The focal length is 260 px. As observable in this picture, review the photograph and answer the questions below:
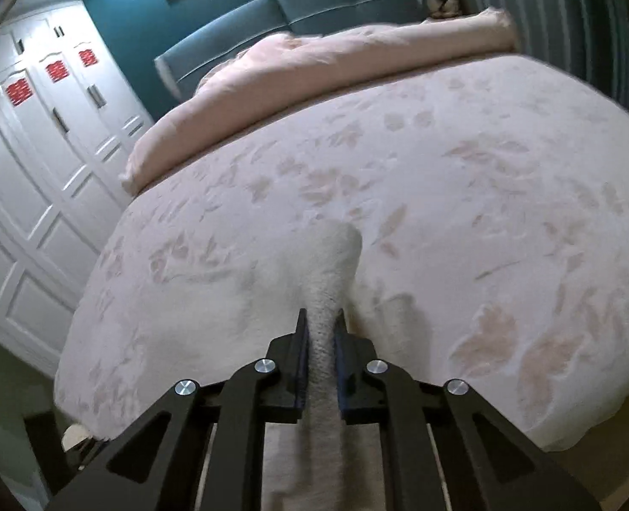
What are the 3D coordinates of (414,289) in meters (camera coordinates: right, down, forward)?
(0.095, 0.033, 0.236)

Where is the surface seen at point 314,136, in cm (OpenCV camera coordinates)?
(-0.2, -26.0, 53.4)

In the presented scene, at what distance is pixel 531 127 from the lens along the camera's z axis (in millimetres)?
302

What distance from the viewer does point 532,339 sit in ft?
0.51

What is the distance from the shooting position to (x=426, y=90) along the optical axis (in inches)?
20.41

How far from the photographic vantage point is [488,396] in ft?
0.49

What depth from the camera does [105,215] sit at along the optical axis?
1.23 metres

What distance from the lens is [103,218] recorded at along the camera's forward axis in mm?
1214

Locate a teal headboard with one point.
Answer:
(301,8)

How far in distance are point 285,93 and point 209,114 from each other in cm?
27.4

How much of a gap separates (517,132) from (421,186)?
9.33 inches

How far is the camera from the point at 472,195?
0.899 ft

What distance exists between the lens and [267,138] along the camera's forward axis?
2.112 feet

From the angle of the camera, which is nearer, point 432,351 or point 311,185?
point 432,351

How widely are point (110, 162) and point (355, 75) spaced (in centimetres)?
162.4

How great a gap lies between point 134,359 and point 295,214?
1.151ft

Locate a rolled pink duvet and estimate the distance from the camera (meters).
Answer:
[322, 76], 0.679 meters

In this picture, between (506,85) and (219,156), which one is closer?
(506,85)

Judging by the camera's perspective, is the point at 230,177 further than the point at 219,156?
No
